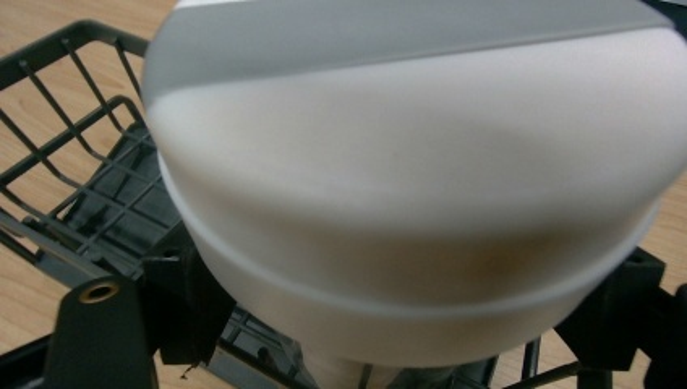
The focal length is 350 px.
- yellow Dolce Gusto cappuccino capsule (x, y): not in this picture
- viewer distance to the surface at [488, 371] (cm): 15
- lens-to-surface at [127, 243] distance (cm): 18
